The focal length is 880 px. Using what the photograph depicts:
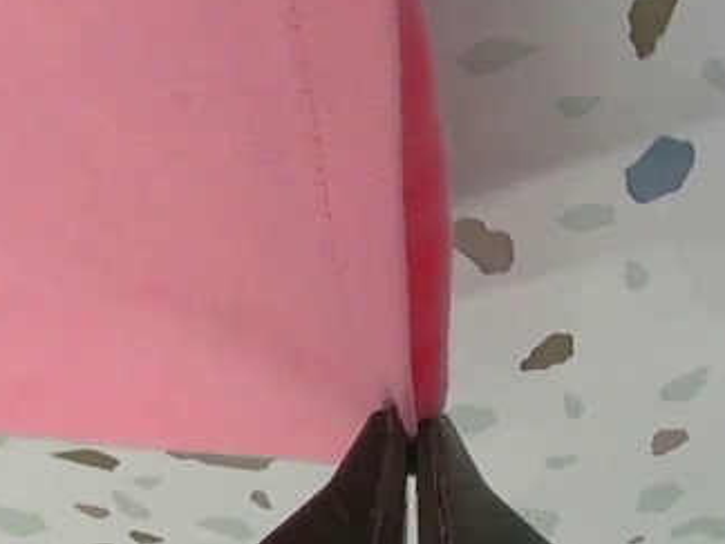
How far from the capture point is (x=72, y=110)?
0.178 meters

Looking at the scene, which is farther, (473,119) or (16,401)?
(16,401)

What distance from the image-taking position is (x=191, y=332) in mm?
208

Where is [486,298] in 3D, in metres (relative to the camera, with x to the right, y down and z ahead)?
(0.029, 0.006, 0.200)

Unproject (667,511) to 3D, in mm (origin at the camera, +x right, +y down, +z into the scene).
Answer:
(86, 68, 240)

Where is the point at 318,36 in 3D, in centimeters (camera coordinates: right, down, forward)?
(-0.8, -4.2, 16.2)

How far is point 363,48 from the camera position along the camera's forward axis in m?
0.162

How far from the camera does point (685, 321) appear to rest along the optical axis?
0.650ft

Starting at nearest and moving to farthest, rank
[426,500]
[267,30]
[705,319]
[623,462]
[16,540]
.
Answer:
[426,500] → [267,30] → [705,319] → [623,462] → [16,540]

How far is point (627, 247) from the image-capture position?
187 millimetres

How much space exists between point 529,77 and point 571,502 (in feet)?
0.423

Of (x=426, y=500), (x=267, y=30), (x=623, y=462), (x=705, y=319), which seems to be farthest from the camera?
(x=623, y=462)

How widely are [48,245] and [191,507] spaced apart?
98 millimetres

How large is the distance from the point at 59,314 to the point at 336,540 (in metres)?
0.141

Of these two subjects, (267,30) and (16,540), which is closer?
(267,30)

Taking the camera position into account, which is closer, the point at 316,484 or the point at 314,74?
the point at 314,74

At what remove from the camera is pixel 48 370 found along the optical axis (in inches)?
8.74

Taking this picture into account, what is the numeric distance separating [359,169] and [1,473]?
0.153 meters

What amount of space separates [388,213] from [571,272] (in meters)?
0.044

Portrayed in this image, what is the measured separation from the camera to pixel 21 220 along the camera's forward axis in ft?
0.644

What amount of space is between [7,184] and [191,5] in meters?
0.060

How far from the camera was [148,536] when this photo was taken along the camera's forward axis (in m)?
0.270

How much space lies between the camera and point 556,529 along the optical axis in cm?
24.9
